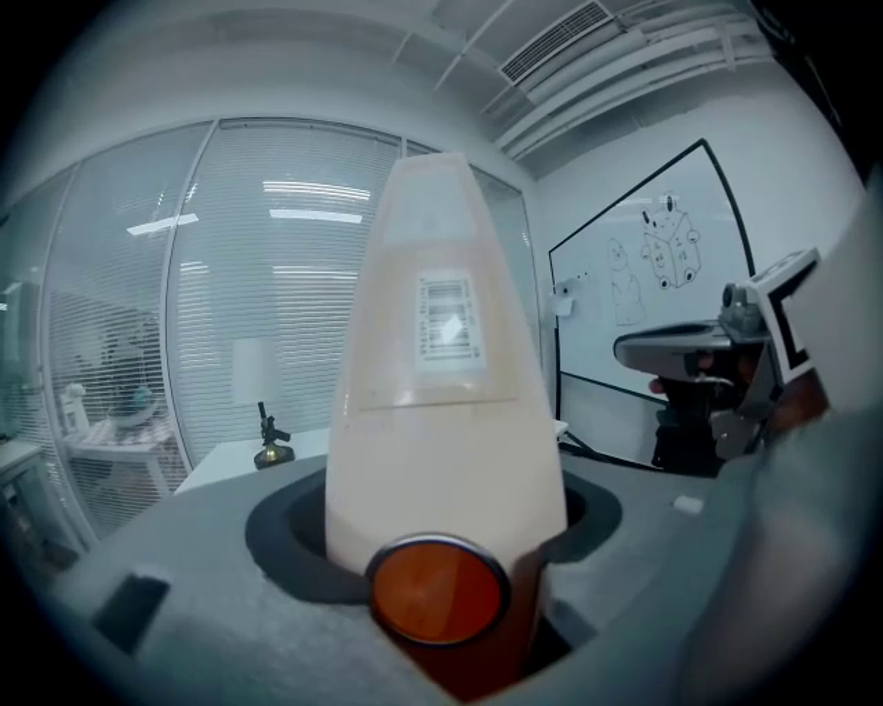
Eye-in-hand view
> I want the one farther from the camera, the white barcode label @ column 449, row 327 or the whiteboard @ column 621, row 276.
The farther one is the whiteboard.
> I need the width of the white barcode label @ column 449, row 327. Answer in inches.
Roughly 1.1 in.
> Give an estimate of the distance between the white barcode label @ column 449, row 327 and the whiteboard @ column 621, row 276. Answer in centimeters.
Best guess: 106.7 cm.
